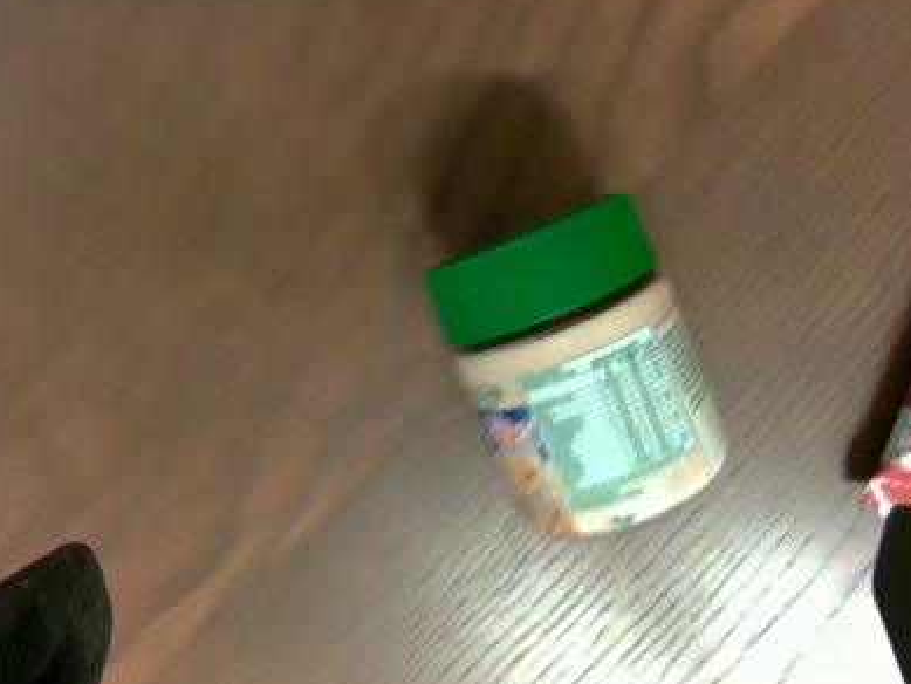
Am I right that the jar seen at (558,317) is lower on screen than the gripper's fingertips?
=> No.
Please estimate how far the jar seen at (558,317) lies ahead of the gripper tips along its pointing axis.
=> Estimated 10.5 cm.
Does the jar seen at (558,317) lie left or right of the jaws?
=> right
